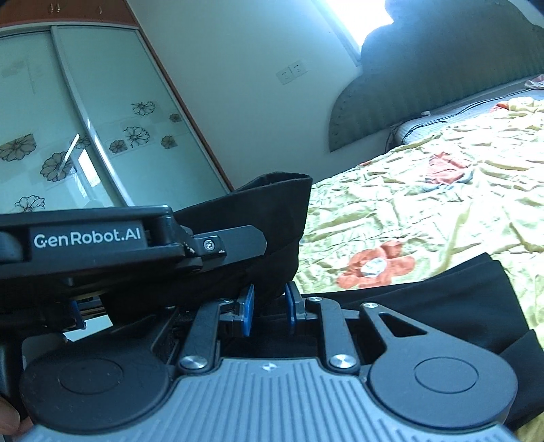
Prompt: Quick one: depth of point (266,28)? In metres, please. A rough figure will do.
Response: 1.21 metres.

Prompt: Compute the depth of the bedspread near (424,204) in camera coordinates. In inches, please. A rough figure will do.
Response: 13 inches.

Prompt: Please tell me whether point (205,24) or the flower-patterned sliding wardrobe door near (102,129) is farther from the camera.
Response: Point (205,24).

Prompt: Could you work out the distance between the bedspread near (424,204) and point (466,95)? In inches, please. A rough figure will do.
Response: 50 inches.

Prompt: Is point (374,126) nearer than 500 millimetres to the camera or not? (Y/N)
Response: N.

